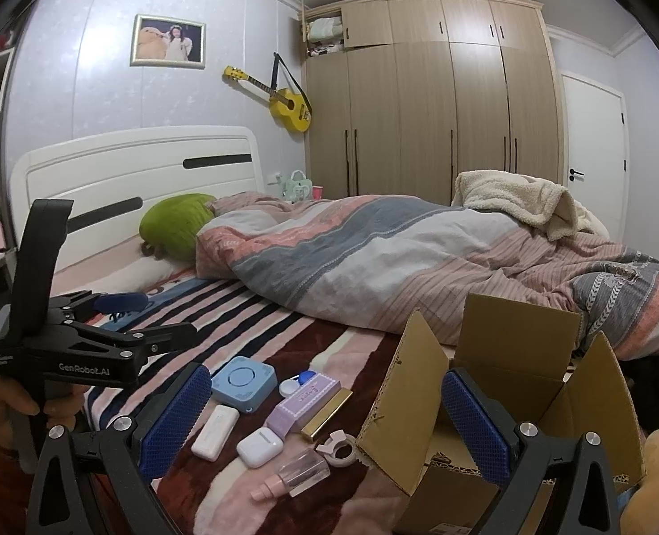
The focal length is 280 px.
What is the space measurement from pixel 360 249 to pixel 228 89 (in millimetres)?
1586

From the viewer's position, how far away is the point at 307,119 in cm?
212.2

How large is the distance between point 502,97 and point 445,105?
0.458 meters

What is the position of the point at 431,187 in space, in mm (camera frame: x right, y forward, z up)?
(770, 1939, 620)

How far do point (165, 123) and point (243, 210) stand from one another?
0.836m

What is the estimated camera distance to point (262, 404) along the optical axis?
338mm

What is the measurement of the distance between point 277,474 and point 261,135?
2.020 m

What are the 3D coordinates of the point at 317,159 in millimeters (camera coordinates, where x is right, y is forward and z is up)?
(-99, 2294, 948)

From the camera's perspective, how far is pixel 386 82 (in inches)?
69.77

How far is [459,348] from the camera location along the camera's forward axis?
0.241 m

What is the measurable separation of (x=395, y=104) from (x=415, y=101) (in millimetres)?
163

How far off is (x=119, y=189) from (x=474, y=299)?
1.270 m

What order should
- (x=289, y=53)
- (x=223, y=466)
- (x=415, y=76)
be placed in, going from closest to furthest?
(x=223, y=466), (x=415, y=76), (x=289, y=53)

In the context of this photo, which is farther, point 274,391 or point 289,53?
point 289,53

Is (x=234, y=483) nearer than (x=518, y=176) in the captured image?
Yes

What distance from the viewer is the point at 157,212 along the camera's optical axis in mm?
766

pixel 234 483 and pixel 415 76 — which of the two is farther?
pixel 415 76

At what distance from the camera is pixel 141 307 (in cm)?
22.9

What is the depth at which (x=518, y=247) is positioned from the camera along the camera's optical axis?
0.569 meters

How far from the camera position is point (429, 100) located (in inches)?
66.44

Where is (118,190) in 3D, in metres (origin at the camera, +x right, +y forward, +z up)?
(-0.887, 0.881, 0.348)

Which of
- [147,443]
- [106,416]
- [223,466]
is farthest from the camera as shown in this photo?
[106,416]

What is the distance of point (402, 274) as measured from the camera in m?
0.486
